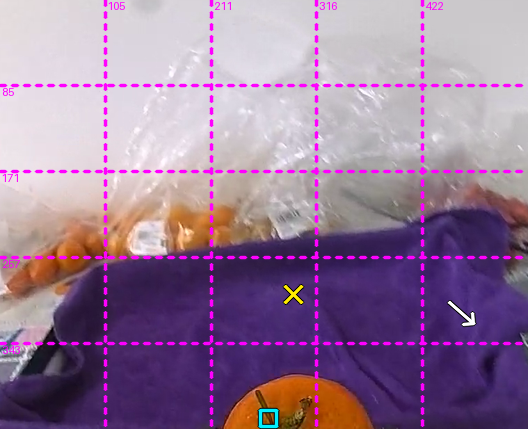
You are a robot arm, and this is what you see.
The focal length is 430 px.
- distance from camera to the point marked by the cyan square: 0.092 metres
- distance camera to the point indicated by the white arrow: 0.239 metres
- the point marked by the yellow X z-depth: 0.336 metres
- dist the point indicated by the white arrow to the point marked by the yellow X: 0.145 metres
